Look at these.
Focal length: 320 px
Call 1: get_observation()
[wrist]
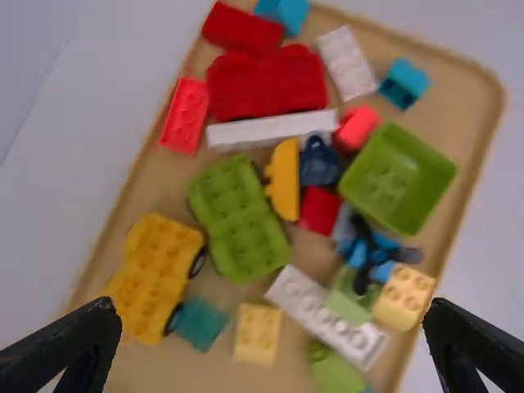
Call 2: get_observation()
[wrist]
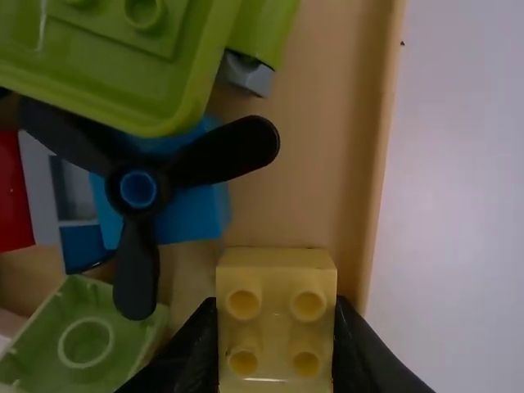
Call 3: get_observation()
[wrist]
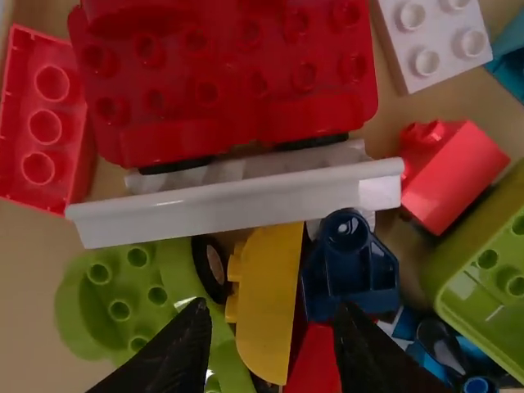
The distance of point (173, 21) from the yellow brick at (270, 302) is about 96mm.
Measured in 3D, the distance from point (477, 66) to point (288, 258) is 98mm.
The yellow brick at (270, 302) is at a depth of 109mm.
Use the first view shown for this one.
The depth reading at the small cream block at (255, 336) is 247mm.
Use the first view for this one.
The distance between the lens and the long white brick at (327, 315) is 251mm.
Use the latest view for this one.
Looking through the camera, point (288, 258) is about 106mm away.
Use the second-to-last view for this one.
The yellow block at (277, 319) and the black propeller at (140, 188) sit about 48mm from each other.
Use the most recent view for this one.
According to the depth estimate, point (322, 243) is 103mm from the camera.
